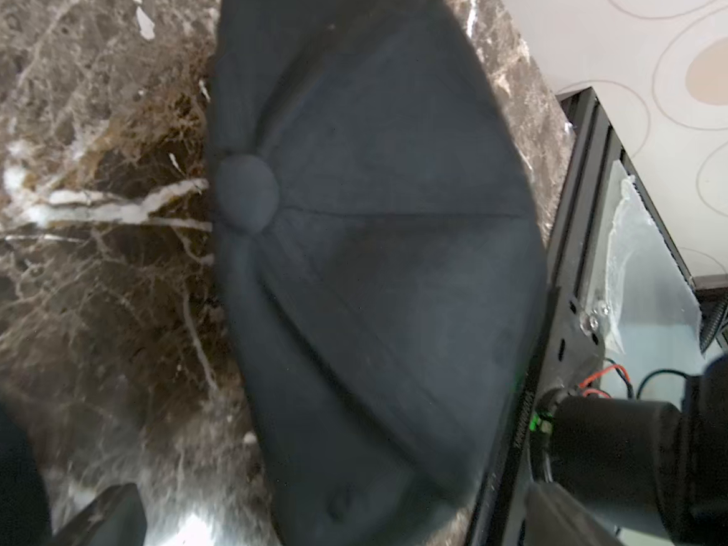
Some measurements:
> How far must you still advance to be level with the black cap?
Around 3.1 centimeters forward.
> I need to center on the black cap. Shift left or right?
Right.
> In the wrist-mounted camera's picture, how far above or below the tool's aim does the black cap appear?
Just 4.5 centimeters up.
